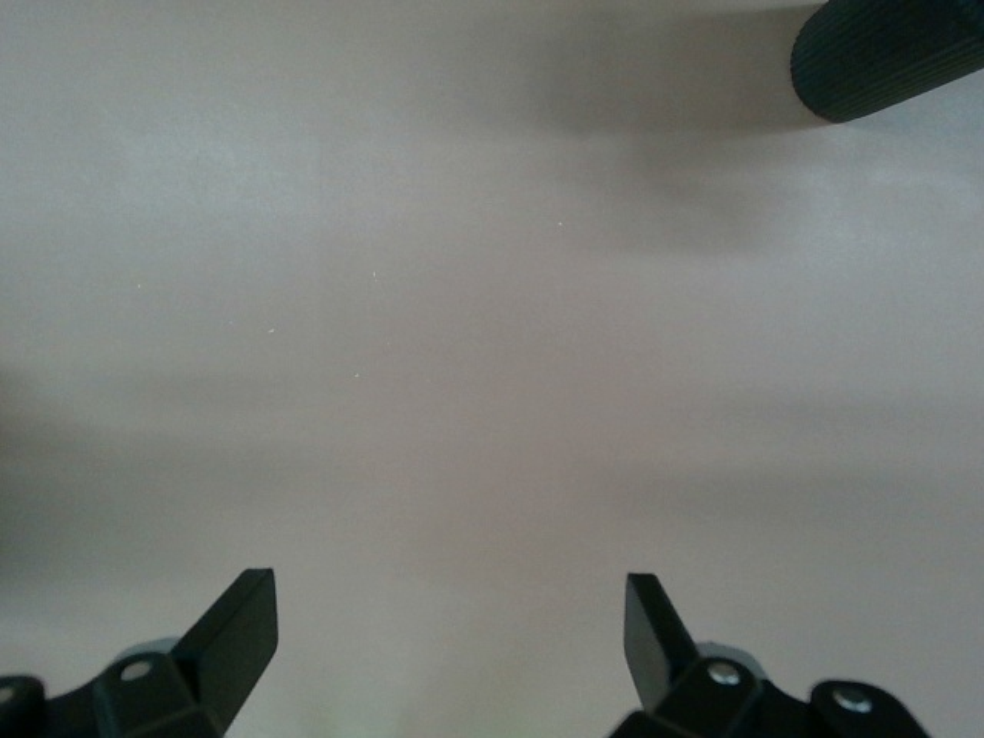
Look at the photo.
| side offset the black ribbed cylinder seen at 892,54 (m; use signs: + is right) | +0.251 |
| Aim at the black ribbed cylinder seen at 892,54 image vertical direction | up |
| axial distance tip to the black ribbed cylinder seen at 892,54 (m) | 0.216 |
